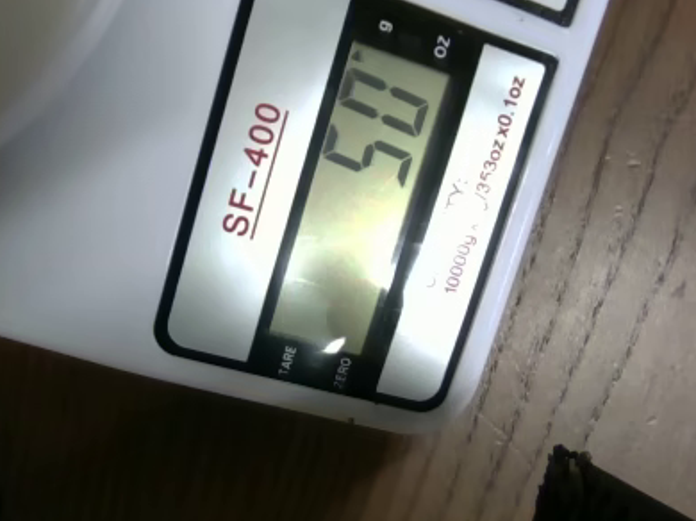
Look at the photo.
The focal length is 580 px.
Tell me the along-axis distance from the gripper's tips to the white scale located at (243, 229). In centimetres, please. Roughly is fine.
~2 cm

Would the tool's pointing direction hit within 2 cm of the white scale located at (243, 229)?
No

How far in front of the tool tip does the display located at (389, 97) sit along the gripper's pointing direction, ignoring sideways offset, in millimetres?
~33 mm

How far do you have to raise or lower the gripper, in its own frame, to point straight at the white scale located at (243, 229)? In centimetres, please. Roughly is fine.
4 cm up

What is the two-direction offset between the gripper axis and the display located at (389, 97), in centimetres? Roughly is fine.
2 cm right / 6 cm up

